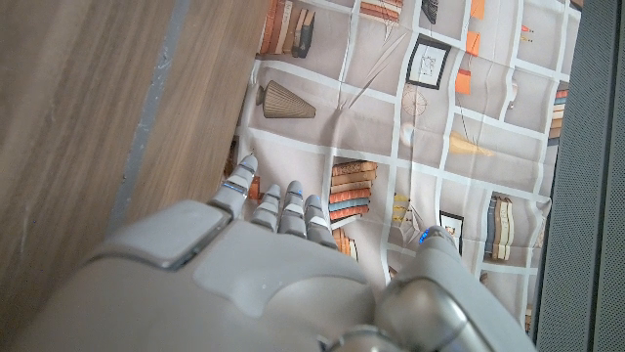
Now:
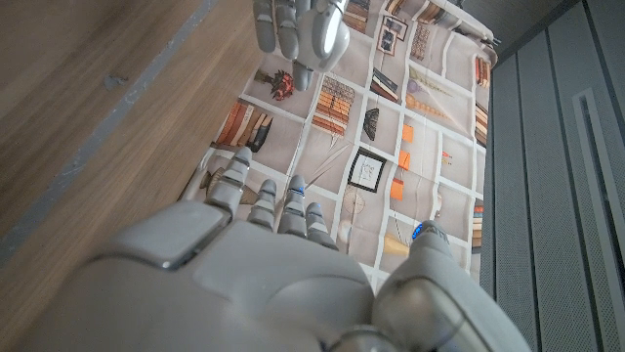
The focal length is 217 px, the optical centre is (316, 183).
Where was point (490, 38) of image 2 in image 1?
out of view
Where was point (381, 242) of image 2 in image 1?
[446, 143]
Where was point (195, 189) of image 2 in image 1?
[252, 106]
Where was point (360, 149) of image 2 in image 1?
[420, 36]
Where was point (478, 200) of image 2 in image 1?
[562, 83]
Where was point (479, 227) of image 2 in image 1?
[560, 115]
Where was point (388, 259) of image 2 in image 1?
[454, 159]
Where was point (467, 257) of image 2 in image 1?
[542, 150]
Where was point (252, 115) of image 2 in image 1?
[291, 14]
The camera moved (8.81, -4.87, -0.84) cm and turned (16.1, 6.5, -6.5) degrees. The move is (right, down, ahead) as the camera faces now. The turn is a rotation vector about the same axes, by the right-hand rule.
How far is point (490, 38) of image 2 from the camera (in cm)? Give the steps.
In image 1: out of view, so can't triangulate
Estimated depth ≈ 98.1 cm
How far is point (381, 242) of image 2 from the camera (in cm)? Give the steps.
In image 1: (446, 143)
Lens distortion: small
Corrected for the turn = (446, 143) rotated by (-16.1, -6.5, 6.5) degrees = (414, 218)
Parallax in x = 414 − 381 = 33 px
Pixels from centre = 414 − 316 = 98 px
Depth = (focal length × move right − pixels from centre × move ahead) / parallax = (217 × 8.81 − 98 × (-0.84)) / 33 = (1911.77 − (-82.32)) / 33 = 1994.09 / 33 = 60.4 cm
